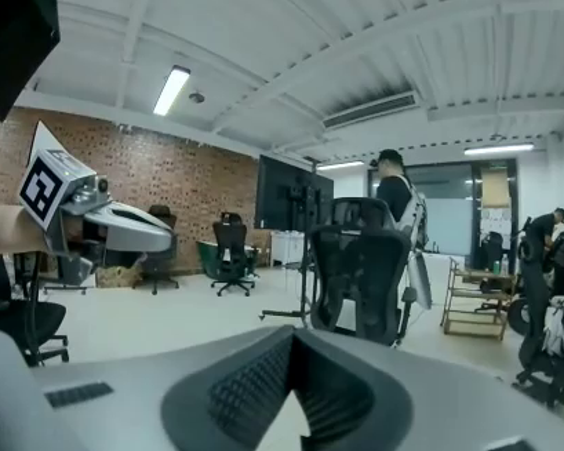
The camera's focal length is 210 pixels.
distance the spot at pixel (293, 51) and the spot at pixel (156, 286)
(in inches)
138.5

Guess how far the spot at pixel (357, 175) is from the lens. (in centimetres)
469.2

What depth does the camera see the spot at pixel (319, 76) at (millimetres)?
2231

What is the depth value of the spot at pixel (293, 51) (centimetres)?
185.4

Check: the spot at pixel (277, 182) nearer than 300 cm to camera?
Yes.

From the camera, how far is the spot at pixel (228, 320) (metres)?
2.086

